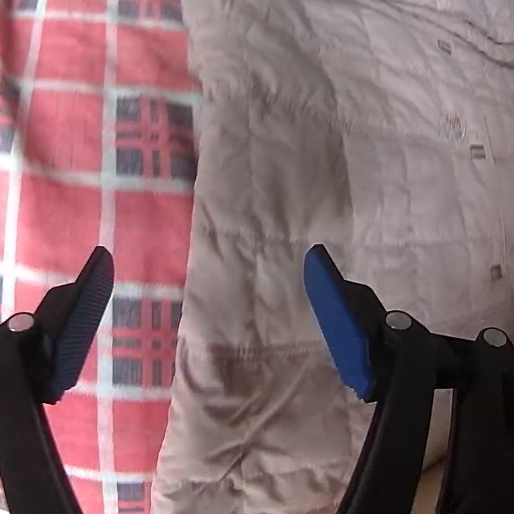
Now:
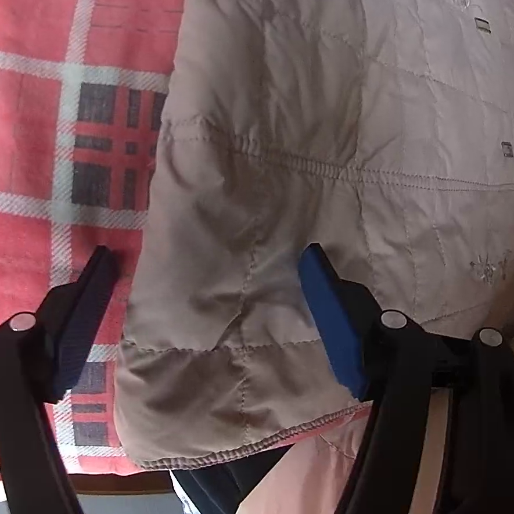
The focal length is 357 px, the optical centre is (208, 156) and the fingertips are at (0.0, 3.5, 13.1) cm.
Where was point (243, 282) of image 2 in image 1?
[240, 437]
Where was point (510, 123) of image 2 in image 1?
[500, 245]
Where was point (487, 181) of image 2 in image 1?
[471, 311]
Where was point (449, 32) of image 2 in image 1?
[438, 184]
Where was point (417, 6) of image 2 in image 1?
[407, 172]
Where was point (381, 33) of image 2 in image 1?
[368, 219]
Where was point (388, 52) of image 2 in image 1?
[374, 233]
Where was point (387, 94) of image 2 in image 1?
[370, 274]
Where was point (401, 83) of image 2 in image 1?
[384, 258]
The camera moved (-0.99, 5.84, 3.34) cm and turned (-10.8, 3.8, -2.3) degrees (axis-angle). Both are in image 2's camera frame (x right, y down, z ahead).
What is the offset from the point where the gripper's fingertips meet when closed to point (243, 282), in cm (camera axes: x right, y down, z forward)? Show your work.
Match in image 1: (240, 437)
Lens distortion: too large to triangulate
Depth by eye: about 10.8 cm
Right of the camera: about 1.1 cm
Down from the camera: about 4.0 cm
From the fingertips = (right, down, depth) - fingertips = (1.1, 4.0, 10.8) - (0.0, 3.5, 13.1) = (1.1, 0.5, -2.3) cm
Is that point where the fingertips would close? yes
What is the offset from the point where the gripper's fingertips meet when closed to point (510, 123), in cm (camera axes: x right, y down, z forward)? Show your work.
Match in image 1: (500, 245)
Lens distortion: too large to triangulate
Depth by eye: about 17.8 cm
Right of the camera: about 20.6 cm
Down from the camera: about -2.3 cm
From the fingertips = (right, down, depth) - fingertips = (20.6, -2.3, 17.8) - (0.0, 3.5, 13.1) = (20.6, -5.8, 4.7) cm
Is that point where the fingertips would close? no
